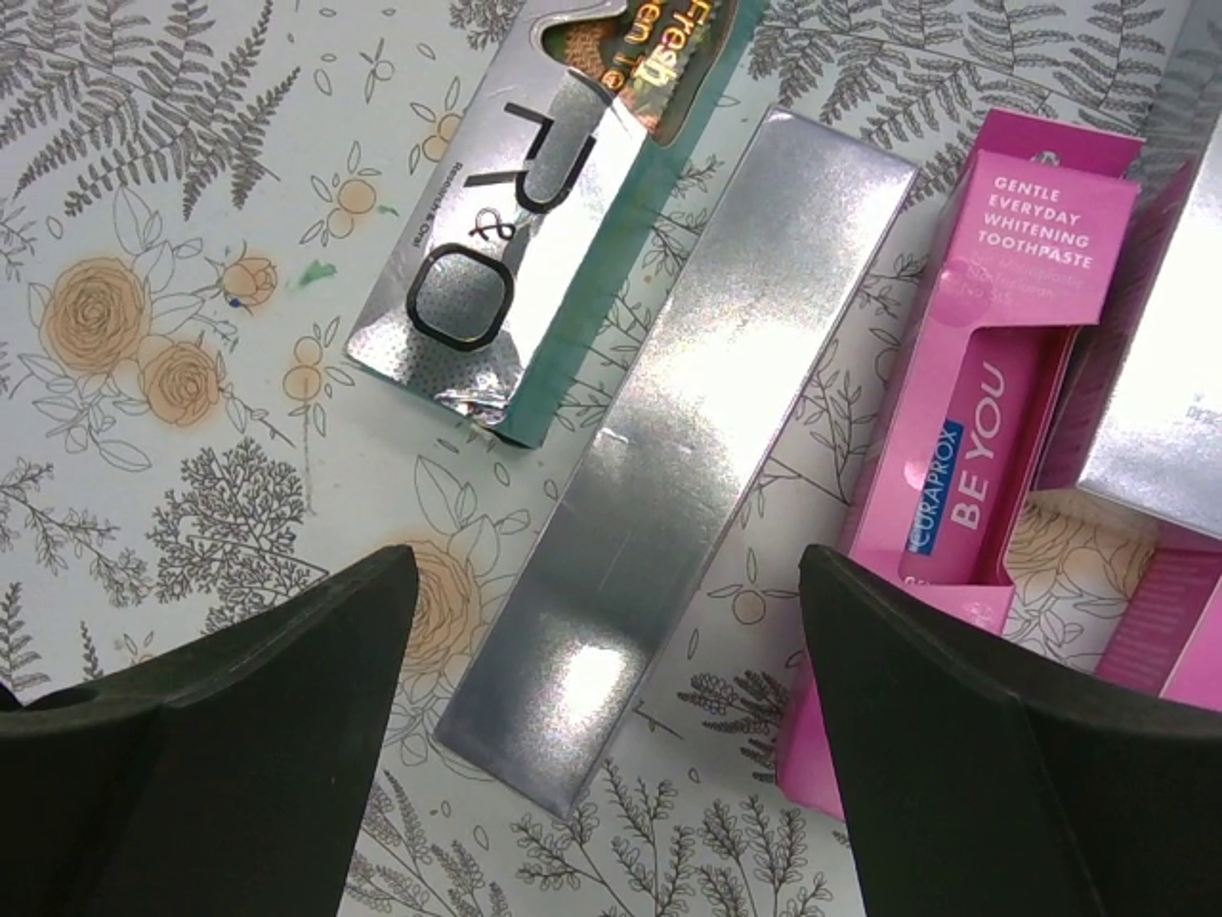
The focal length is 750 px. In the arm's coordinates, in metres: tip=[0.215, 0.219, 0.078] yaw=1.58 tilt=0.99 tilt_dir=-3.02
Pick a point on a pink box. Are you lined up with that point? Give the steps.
Pink box: at (1028, 237)
Where the gripper would land if lowered vertically: (620, 561)
Gap right in the image ~ 0.093 m
Gap up in the image ~ 0.074 m
Image right, in the arm's axes = (cos(yaw), sin(yaw)) = (cos(1.58), sin(1.58)) = (-0.009, 1.000)
Image up, in the arm's axes = (-sin(yaw), cos(yaw)) = (-1.000, -0.009)
Move = gap right * image right + gap up * image up = 0.093 * (-0.009, 1.000) + 0.074 * (-1.000, -0.009) = (-0.075, 0.092) m
New position = tip + move = (0.215, 0.219) + (-0.075, 0.092) = (0.140, 0.311) m
Distance to move = sqrt((-0.075)**2 + 0.092**2) = 0.119 m
Lined up (within 0.02 m)? 0.119 >= 0.02, so no
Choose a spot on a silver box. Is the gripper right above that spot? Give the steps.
Silver box: at (812, 199)
Where the gripper would land if lowered vertically: (620, 561)
Gap right in the image ~ 0.044 m
Gap up in the image ~ 0.082 m
Image right, in the arm's axes = (cos(yaw), sin(yaw)) = (cos(1.58), sin(1.58)) = (-0.009, 1.000)
Image up, in the arm's axes = (-sin(yaw), cos(yaw)) = (-1.000, -0.009)
Move = gap right * image right + gap up * image up = 0.044 * (-0.009, 1.000) + 0.082 * (-1.000, -0.009) = (-0.082, 0.043) m
New position = tip + move = (0.215, 0.219) + (-0.082, 0.043) = (0.133, 0.262) m
Distance to move = sqrt((-0.082)**2 + 0.043**2) = 0.093 m
Lined up (within 0.02 m)? 0.093 >= 0.02, so no
